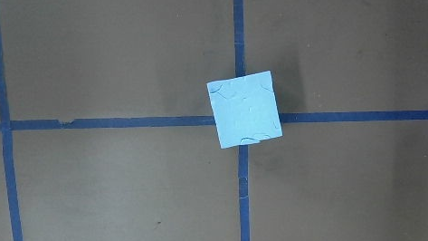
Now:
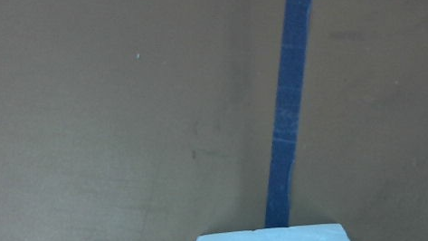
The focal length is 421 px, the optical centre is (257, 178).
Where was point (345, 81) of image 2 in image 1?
[260, 16]
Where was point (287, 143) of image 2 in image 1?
[240, 44]
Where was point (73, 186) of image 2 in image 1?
[156, 72]
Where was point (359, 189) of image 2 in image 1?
[272, 60]
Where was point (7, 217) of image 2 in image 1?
[129, 89]
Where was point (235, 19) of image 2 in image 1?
out of view
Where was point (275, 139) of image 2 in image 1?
[235, 43]
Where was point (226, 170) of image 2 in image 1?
[217, 58]
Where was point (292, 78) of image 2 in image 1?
[239, 17]
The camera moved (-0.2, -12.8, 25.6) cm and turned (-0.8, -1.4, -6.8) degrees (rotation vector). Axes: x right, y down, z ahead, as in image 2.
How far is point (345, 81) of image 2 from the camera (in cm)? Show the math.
Same point in image 1: (260, 16)
Lens distortion: small
Without the rotation = (260, 16) rotated by (0.8, 1.4, 6.8) degrees = (290, 11)
Parallax in y = 11 − 81 = -70 px
Pixels from centre = 11 − 178 = -167 px
Depth = (focal length × move down − pixels from centre × move ahead) / parallax = (421 × (-12.8) − (-167) × 25.6) / (-70) = (-5388.8 − (-4275.2)) / (-70) = -1113.6 / (-70) = 15.9 cm
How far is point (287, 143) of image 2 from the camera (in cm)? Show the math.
Same point in image 1: (240, 44)
Lens distortion: small
Without the rotation = (240, 44) rotated by (0.8, 1.4, 6.8) degrees = (267, 37)
Parallax in y = 37 − 143 = -106 px
Pixels from centre = 37 − 178 = -141 px
Depth = (focal length × move down − pixels from centre × move ahead) / parallax = (421 × (-12.8) − (-141) × 25.6) / (-106) = (-5388.8 − (-3609.6)) / (-106) = -1779.2 / (-106) = 16.8 cm
